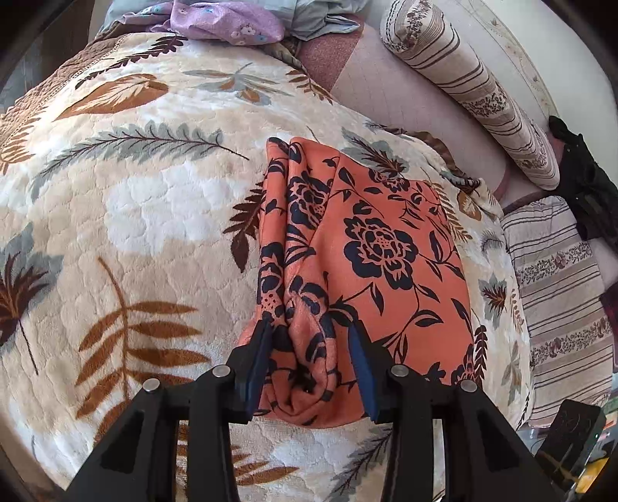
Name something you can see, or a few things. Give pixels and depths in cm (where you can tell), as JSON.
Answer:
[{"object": "leaf-patterned blanket", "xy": [146, 216], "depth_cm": 15.4}, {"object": "purple floral cloth", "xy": [228, 23]}]

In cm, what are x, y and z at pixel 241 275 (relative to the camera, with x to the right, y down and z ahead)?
(-5.1, 0.8, 17.7)

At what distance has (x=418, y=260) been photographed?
19.8 cm

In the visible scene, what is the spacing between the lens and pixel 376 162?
0.347m

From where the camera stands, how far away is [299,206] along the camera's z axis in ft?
0.568

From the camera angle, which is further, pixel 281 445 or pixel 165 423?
pixel 281 445

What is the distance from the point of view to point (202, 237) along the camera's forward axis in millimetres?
172

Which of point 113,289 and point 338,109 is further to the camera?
point 338,109

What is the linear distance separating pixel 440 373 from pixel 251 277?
16.9 centimetres

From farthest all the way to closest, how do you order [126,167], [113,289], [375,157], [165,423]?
[375,157] > [126,167] > [113,289] > [165,423]

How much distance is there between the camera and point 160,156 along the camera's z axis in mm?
178

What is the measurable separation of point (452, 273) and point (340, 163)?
159mm

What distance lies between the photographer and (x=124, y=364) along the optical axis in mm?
104

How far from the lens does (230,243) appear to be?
18.2cm

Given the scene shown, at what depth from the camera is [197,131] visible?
0.207 meters

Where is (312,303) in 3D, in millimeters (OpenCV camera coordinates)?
(2, 22, 134)

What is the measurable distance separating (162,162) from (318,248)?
0.547 ft

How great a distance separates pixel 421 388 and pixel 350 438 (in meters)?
0.134
